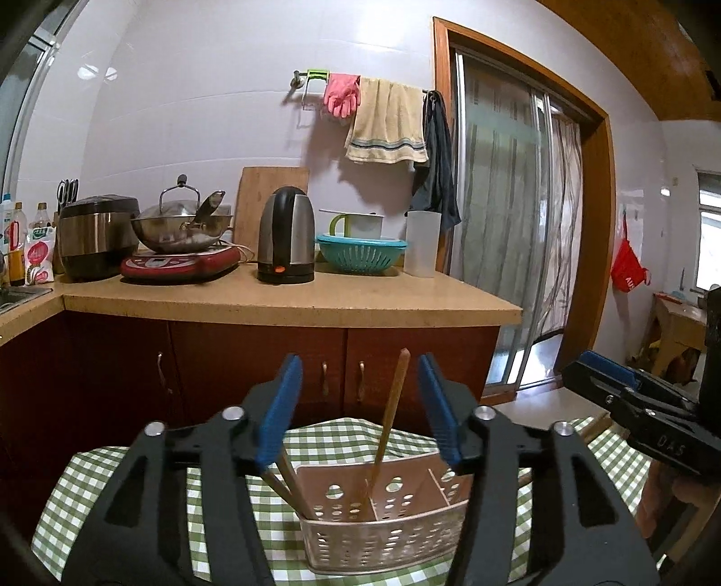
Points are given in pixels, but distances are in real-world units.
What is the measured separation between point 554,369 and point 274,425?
2.472 m

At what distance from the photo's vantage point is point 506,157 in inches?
53.68

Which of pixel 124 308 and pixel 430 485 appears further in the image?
pixel 124 308

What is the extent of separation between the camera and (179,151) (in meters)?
0.838

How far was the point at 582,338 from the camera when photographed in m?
1.574

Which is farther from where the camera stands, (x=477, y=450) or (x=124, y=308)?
(x=124, y=308)

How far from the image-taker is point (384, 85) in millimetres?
838

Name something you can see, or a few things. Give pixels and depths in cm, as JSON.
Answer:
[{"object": "perforated caddy", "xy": [383, 523], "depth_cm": 14.5}]

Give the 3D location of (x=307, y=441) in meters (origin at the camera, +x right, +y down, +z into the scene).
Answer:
(-0.090, 0.256, 0.416)

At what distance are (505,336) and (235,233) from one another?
5.197 feet

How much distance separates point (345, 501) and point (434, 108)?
119.5 centimetres

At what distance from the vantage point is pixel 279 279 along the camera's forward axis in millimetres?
629

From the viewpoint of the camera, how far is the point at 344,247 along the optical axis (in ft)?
2.561

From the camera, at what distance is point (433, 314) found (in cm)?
53.1

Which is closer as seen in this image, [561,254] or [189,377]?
[189,377]

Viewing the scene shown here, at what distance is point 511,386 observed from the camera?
1.543 meters

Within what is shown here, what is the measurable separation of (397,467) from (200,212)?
573mm

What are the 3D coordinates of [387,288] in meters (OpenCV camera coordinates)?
(0.066, -0.007, 0.685)
